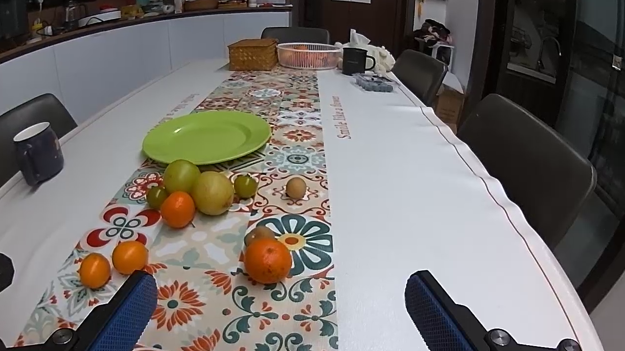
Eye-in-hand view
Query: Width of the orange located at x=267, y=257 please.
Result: Close to 4.1 cm.
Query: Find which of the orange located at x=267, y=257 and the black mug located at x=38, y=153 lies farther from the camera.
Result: The black mug is the farther one.
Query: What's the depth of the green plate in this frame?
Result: 51.7 cm from the camera.
